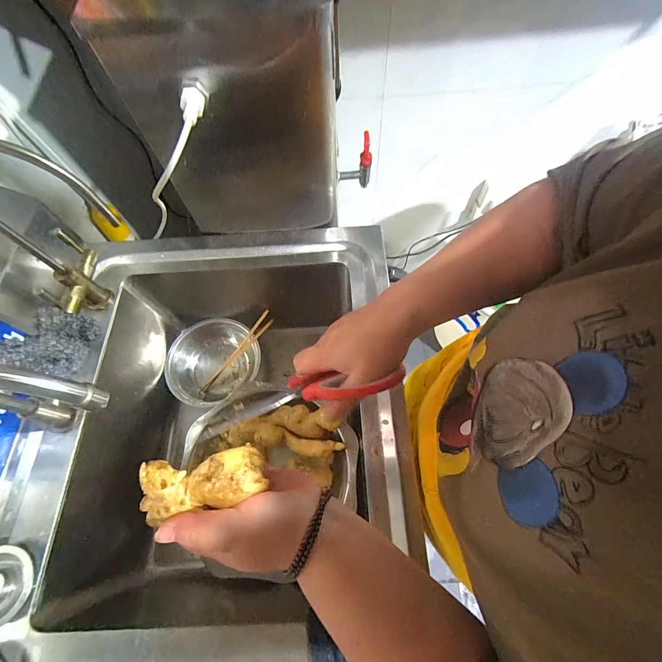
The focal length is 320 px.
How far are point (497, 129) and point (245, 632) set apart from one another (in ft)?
3.955

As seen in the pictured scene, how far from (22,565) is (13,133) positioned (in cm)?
64.5

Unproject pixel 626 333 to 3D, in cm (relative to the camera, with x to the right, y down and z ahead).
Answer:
(16.8, 0.2, 18.3)

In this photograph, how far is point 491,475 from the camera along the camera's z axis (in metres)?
0.213

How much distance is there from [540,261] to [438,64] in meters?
0.721

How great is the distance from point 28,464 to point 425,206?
3.941ft

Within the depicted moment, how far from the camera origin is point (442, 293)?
293mm

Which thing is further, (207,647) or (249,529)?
(207,647)

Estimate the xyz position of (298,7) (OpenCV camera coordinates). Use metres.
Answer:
(-0.045, -0.447, 0.445)

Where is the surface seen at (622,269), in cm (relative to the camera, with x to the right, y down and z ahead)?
(17.4, -3.7, 19.2)

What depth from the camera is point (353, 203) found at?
43.23 inches

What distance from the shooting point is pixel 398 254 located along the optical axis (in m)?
1.304

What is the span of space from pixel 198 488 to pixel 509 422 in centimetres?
21.9

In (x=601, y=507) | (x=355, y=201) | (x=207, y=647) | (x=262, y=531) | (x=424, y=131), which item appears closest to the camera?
(x=601, y=507)

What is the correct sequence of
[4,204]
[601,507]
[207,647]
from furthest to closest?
[4,204] > [207,647] > [601,507]

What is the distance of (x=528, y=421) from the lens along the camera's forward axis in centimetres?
20.0

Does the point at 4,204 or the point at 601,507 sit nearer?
the point at 601,507

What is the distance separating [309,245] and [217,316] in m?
0.320

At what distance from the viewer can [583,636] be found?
14.7 cm

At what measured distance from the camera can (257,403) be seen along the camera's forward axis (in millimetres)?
659

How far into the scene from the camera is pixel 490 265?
0.300m

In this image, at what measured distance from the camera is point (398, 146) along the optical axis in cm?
90.6

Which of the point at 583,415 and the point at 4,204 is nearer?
the point at 583,415
